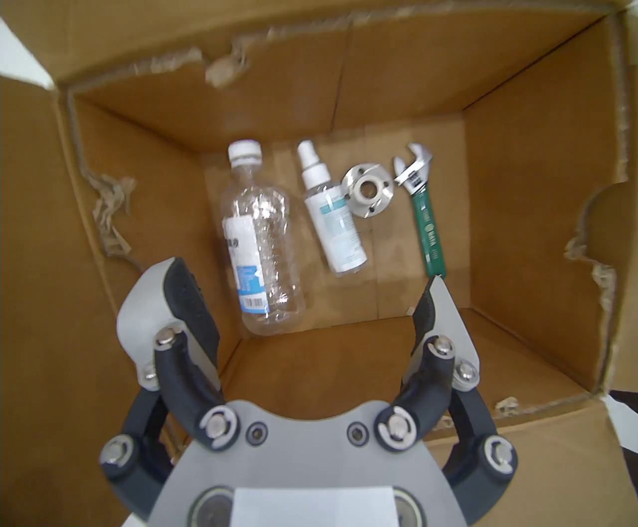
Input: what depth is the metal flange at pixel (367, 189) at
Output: roughly 25.9 cm
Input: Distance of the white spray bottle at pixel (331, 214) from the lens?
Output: roughly 23.5 cm
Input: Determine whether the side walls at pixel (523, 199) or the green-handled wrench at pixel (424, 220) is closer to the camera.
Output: the side walls
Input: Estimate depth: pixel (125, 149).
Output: roughly 14.8 cm
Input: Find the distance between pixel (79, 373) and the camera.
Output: roughly 10.4 cm
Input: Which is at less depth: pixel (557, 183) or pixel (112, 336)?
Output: pixel (112, 336)
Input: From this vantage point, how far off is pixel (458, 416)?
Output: roughly 7.3 cm
